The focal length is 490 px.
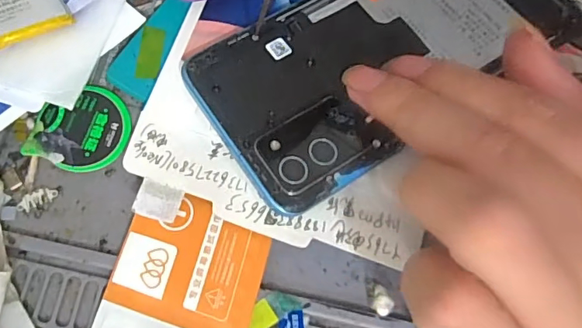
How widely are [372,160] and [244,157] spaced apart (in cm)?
4.7

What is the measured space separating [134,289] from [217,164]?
54 millimetres

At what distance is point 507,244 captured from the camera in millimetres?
130

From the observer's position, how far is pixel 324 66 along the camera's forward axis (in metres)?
0.198

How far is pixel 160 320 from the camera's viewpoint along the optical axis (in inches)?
6.50

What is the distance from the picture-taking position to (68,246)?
16.8 centimetres

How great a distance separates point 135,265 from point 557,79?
5.97 inches

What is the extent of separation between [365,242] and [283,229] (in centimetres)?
3.0

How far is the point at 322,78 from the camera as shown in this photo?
19.6 centimetres

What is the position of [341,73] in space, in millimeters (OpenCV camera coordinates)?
(19, -36, 198)

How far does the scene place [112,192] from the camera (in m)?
0.180

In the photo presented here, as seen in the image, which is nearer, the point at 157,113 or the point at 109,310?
the point at 109,310

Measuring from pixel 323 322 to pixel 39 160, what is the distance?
12.2cm

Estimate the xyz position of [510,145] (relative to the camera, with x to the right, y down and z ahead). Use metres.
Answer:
(0.061, -0.006, 0.156)

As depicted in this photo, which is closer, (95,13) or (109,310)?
(109,310)

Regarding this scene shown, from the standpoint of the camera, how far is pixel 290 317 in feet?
0.574

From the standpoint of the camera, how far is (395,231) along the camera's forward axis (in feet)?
0.622

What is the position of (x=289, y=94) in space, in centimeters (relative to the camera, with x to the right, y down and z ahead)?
(-0.1, -2.7, 19.1)

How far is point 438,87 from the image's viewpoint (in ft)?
0.581

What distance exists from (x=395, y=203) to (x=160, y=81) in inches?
4.05
